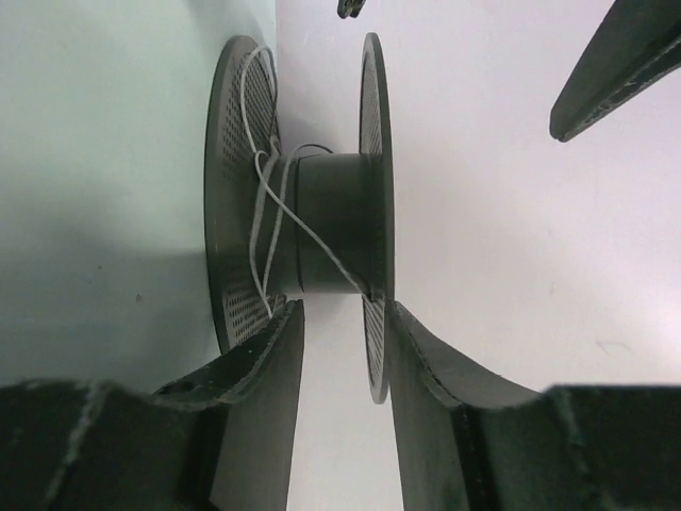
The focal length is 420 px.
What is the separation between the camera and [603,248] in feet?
1.15

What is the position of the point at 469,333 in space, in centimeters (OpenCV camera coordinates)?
(10.5, 6.4, 35.0)

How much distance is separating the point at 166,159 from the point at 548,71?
338mm

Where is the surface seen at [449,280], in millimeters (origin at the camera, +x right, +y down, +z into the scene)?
(87, 19, 347)

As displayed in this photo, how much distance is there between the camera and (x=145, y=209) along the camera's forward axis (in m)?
0.11

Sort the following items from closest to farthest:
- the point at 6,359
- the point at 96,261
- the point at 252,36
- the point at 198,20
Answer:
the point at 6,359, the point at 96,261, the point at 198,20, the point at 252,36

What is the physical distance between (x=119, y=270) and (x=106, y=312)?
0.034 feet

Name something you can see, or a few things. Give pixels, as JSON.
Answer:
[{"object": "thin white cable", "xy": [262, 202]}]

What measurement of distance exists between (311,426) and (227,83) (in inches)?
10.95

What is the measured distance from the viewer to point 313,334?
34.6cm

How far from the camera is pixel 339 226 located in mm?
187

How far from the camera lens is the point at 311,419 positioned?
0.35 m

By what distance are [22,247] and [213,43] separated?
0.14 m

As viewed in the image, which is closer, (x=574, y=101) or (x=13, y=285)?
(x=13, y=285)

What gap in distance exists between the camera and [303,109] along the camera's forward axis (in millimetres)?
337

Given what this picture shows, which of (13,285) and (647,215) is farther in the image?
(647,215)

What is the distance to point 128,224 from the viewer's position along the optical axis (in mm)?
98

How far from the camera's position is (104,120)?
0.09 m
